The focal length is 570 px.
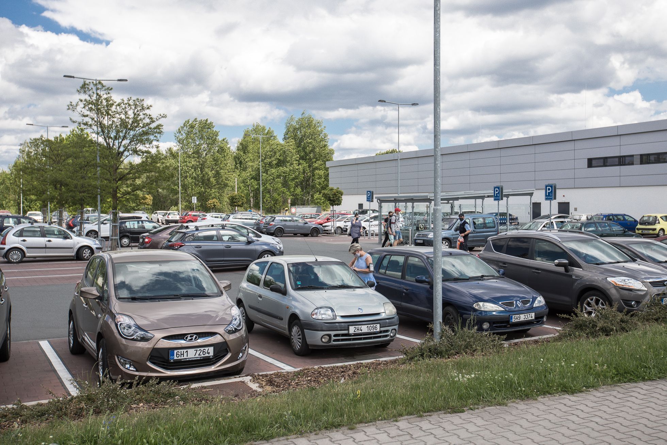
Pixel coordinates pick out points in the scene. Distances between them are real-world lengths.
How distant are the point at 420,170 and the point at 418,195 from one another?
40.1 metres

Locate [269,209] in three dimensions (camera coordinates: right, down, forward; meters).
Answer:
(-8.73, -1.84, 77.56)

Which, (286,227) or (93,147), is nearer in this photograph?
(93,147)

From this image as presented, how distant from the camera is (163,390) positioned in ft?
18.6

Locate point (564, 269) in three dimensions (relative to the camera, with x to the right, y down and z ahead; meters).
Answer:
(4.55, 0.93, 11.16)

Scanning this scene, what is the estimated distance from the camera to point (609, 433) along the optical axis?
15.3 ft

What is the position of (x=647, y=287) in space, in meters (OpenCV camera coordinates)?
(5.65, 1.16, 10.20)

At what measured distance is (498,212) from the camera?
28719 mm

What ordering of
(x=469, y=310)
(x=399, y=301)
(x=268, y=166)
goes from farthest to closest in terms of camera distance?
(x=268, y=166)
(x=399, y=301)
(x=469, y=310)

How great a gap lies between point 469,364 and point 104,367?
169 inches

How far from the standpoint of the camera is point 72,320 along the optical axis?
8688mm

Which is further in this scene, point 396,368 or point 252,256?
point 252,256

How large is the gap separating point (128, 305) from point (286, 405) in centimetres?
276

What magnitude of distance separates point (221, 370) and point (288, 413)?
2068 millimetres

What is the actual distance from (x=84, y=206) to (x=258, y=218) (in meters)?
18.7

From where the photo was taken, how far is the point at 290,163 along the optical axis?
245ft

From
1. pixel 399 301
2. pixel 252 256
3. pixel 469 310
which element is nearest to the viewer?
pixel 469 310

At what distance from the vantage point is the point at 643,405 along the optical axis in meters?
5.34

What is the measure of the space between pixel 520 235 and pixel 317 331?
622 centimetres

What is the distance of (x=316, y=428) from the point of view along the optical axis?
184 inches

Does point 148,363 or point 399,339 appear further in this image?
point 399,339

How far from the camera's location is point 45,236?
78.7ft

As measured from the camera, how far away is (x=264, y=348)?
9.34 meters
